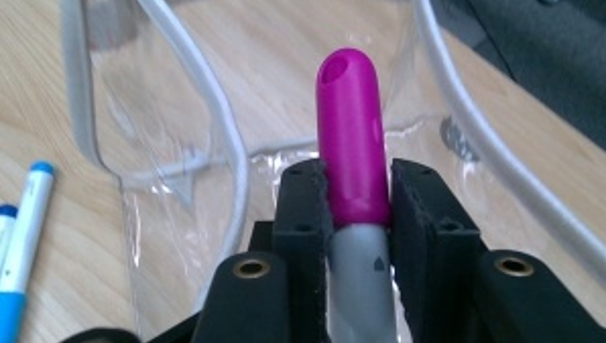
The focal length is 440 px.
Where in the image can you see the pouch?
[198, 104]

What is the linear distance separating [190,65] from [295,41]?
0.281m

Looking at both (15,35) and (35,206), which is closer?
(35,206)

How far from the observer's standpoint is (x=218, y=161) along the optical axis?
325 mm

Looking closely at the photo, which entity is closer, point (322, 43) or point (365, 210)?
point (365, 210)

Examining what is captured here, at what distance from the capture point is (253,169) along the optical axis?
0.330 m

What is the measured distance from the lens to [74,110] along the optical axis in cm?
20.7

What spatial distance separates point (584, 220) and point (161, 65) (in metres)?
0.363

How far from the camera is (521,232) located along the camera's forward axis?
0.331m

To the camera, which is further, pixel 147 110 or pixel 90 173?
pixel 147 110

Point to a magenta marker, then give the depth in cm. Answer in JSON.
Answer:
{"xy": [352, 136], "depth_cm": 10.3}

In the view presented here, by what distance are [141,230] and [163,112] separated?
96mm

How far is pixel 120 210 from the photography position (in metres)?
0.308

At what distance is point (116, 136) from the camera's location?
0.332 metres

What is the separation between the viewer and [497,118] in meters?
0.378

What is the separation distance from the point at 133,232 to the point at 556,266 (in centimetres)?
30.5

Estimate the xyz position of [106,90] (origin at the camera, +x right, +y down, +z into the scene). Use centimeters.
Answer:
(-15.3, -6.4, 35.0)

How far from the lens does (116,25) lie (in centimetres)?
17.8

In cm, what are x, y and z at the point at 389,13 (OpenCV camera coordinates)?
(8.4, -15.4, 42.4)
